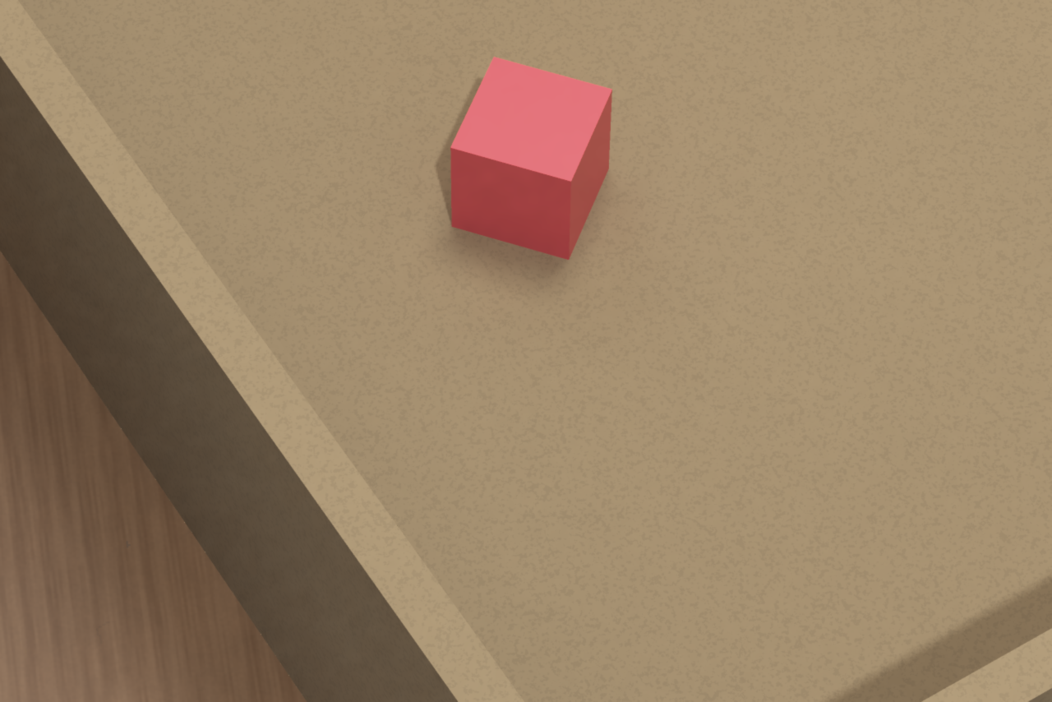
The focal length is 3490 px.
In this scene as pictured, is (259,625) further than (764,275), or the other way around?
(764,275)

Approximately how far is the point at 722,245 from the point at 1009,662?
15.8 centimetres

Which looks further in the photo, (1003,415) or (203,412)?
(1003,415)

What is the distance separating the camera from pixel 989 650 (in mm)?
616

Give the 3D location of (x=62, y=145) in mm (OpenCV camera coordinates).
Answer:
(-78, -35, 590)

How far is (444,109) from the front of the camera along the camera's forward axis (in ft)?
2.259

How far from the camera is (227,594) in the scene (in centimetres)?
62.5

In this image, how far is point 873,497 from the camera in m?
0.635

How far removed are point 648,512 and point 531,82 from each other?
0.088 meters

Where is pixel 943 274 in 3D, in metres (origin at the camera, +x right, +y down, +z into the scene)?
(0.080, -0.015, 0.666)

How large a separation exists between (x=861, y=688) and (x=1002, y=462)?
0.184 feet

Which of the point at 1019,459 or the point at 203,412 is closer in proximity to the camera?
the point at 203,412

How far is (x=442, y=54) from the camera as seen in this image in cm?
69.7

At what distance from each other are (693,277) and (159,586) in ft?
0.390

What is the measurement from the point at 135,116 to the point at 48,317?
1.98 inches

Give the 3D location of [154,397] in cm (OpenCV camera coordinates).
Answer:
(-6.5, 0.8, 61.2)

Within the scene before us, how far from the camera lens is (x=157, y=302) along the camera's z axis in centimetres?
58.0

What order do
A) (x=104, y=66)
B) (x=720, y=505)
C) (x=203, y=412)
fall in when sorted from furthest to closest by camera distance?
(x=104, y=66) → (x=720, y=505) → (x=203, y=412)

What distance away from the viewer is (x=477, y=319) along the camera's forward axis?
0.658 metres

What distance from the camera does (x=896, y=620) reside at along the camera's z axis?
24.39 inches

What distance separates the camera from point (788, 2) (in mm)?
706

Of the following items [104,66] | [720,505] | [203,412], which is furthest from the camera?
[104,66]

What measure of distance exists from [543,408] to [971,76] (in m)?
0.118
